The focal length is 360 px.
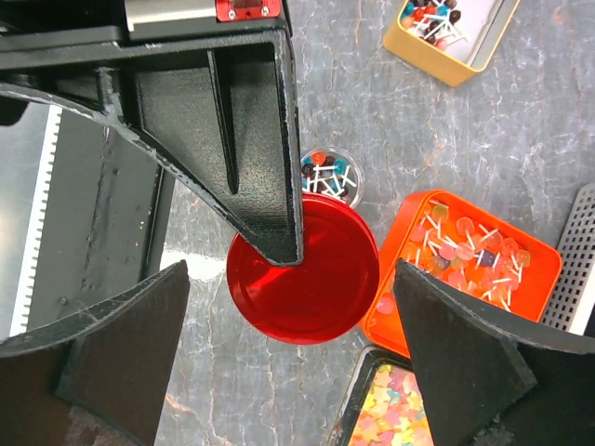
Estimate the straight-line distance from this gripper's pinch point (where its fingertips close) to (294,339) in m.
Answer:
0.028

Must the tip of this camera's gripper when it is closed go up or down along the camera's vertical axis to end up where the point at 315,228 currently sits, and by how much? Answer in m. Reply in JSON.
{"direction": "up", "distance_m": 0.019}

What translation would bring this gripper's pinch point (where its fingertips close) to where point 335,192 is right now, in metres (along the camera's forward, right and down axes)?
(0.227, 0.042, -0.053)

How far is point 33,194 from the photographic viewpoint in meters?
0.405

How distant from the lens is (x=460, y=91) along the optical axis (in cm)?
45.5

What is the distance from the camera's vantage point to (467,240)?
1.484 feet

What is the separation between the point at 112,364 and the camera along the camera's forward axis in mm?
88

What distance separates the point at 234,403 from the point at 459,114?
0.452 m

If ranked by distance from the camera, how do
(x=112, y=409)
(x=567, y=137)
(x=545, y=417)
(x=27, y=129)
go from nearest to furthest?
(x=545, y=417)
(x=112, y=409)
(x=27, y=129)
(x=567, y=137)

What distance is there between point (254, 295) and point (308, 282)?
0.023m

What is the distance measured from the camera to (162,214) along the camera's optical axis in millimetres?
423

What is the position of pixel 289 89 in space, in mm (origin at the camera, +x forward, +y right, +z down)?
(118, -2, -44)

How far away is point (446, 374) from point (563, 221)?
1.601 feet

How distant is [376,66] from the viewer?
44.3 cm

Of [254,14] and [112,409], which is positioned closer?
[112,409]

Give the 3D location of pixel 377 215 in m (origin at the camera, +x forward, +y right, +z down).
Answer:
(0.448, 0.101, -0.011)

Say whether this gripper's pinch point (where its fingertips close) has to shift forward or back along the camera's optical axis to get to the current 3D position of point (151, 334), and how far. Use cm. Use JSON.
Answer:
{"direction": "back", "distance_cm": 3.8}

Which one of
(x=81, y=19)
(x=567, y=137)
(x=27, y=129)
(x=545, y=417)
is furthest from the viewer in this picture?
(x=567, y=137)

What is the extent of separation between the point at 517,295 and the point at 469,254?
85 millimetres

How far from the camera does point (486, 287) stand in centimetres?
45.1

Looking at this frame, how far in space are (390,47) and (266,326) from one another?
40.3cm

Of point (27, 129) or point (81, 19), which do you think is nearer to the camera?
point (81, 19)

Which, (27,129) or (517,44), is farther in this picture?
(517,44)

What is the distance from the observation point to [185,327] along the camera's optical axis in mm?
427

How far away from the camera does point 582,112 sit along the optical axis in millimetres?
472

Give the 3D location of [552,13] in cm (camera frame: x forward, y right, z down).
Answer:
(46.5, 33.1, -27.2)

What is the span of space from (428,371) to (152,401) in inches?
3.39
